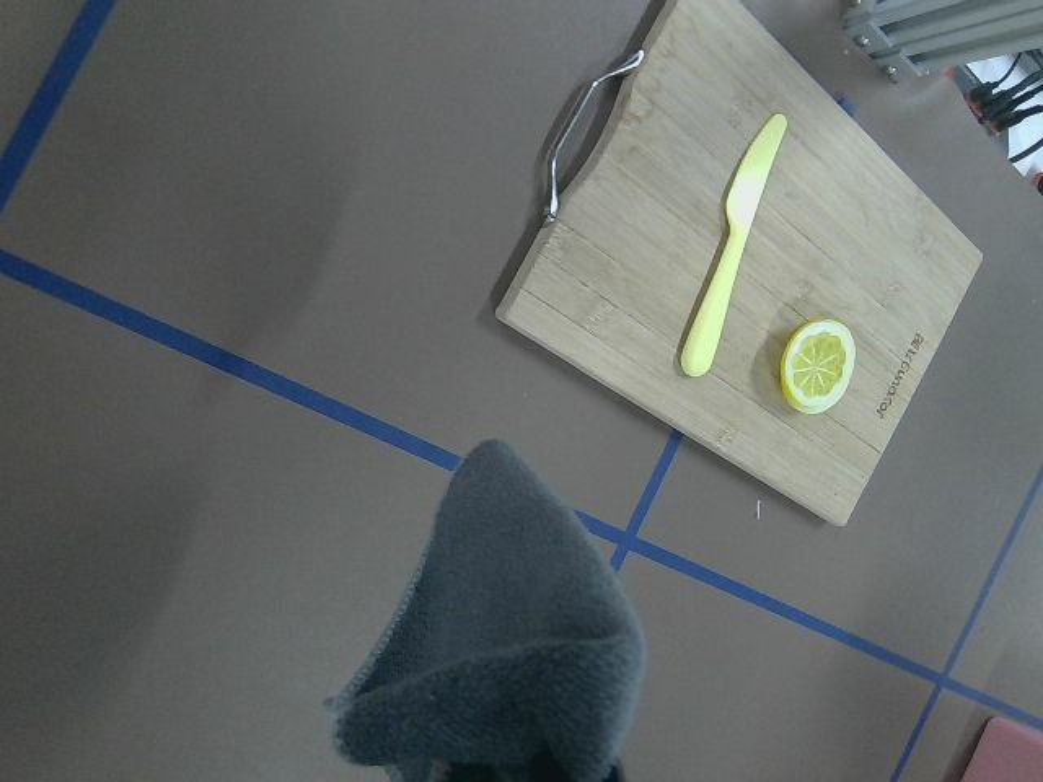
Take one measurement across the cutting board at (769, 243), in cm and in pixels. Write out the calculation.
Real span: about 24.0 cm
Edges: (662, 420), (848, 115)
Span in pixels = sqrt((848 - 662)^2 + (420 - 115)^2) = 357 px
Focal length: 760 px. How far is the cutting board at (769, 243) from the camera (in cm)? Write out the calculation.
Distance from the camera = focal length * real span / span in pixels = 760 * 24.0 / 357 = 51.1 cm
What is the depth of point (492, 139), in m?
0.422
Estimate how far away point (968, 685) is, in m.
0.703
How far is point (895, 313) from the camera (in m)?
0.557
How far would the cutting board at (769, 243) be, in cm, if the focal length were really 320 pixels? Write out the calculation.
Distance from the camera = focal length * real span / span in pixels = 320 * 24.0 / 357 = 21.5 cm
